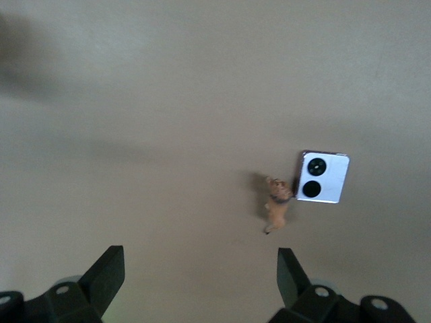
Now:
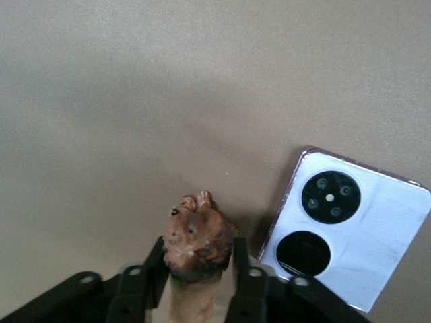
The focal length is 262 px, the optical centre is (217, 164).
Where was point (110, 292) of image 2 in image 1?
on the gripper
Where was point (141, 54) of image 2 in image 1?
[234, 131]
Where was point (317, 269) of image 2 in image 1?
[317, 192]
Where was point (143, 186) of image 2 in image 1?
[243, 181]
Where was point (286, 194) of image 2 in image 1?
[301, 170]
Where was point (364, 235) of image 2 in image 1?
[330, 176]
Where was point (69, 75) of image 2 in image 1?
[202, 145]
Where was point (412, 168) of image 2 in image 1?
[340, 149]
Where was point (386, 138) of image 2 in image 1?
[330, 142]
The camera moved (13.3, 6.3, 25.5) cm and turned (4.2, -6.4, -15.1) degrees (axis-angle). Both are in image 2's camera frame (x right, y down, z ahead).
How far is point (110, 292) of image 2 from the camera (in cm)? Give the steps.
Same point in image 1: it moves with the camera, so can't triangulate
Depth ~ 10.8 cm
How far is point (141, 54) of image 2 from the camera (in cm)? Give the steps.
Same point in image 1: (234, 131)
Lens distortion: small
Without the rotation = (234, 131) rotated by (-4.2, 6.4, 15.1) degrees = (269, 159)
Shift in x = 269 - 141 = 128 px
Pixels from centre = 269 - 217 = 52 px
Depth = (focal length * move right - pixels from centre * move ahead) / shift = (262 * 13.3 - 52 * 25.5) / 128 = (3484.6 - 1326) / 128 = 2158.6 / 128 = 16.9 cm
